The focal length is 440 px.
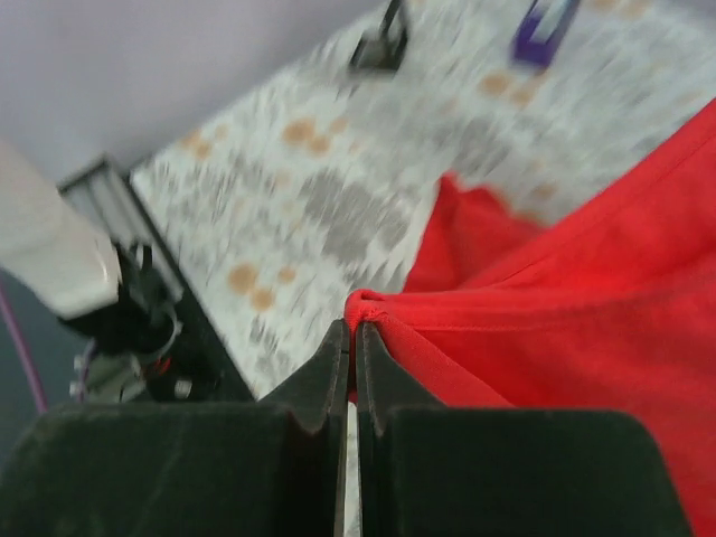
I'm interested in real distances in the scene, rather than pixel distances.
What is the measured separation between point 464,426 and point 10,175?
0.335 meters

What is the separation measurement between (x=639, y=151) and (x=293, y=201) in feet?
1.324

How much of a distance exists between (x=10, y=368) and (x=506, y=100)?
69.7cm

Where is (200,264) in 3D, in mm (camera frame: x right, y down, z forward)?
(-193, -11, 537)

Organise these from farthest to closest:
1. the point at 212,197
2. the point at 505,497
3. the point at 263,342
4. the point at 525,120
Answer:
the point at 212,197 → the point at 525,120 → the point at 263,342 → the point at 505,497

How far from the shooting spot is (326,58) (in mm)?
647

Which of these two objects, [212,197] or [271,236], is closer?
[271,236]

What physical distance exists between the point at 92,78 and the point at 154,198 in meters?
0.165

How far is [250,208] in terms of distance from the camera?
0.558m

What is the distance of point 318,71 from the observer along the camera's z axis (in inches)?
25.15

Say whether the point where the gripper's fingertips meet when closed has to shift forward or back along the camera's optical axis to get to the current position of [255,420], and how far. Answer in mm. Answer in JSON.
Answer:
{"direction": "back", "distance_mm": 115}

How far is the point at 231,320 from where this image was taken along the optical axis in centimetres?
49.8

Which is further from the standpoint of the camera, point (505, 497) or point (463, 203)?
point (463, 203)

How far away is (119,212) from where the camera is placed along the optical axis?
60.0 cm

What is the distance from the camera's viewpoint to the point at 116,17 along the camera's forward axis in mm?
524

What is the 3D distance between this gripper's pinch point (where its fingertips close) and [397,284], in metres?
0.331

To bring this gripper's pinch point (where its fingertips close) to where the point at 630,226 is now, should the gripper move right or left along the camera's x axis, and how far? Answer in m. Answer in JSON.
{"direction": "right", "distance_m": 0.154}

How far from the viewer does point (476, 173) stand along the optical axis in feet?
1.692

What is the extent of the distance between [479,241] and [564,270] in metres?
0.210

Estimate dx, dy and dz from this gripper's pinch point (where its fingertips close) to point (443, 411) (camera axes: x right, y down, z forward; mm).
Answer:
(8, -8, -115)

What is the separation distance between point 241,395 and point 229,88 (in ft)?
1.557

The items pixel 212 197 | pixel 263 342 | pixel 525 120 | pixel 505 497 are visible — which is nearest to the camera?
pixel 505 497

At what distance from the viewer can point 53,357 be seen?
52.5 centimetres

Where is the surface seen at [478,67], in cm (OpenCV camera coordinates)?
(16.0, -27.5, 58.3)

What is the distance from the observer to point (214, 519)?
29mm

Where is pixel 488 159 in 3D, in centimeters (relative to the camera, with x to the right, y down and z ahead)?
(15.4, -13.6, 52.1)
